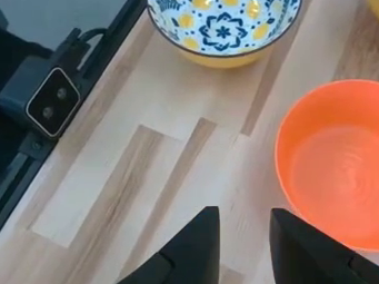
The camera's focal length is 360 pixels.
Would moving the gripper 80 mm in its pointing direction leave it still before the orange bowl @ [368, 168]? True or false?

true

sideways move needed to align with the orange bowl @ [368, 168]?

right 110 mm

